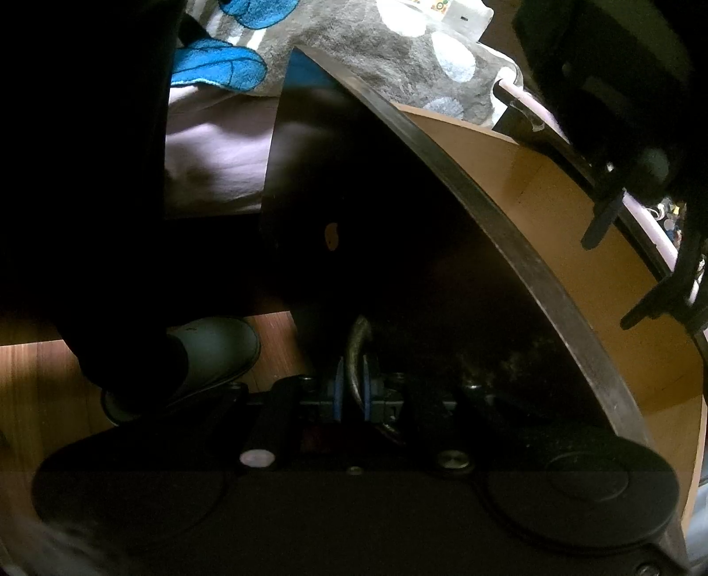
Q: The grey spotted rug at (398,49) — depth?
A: approximately 11.5 in
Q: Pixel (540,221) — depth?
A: approximately 13.5 in
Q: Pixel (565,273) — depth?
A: approximately 12.4 in
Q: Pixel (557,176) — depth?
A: approximately 12.1 in
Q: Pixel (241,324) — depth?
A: approximately 18.0 in
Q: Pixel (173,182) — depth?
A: approximately 10.8 in
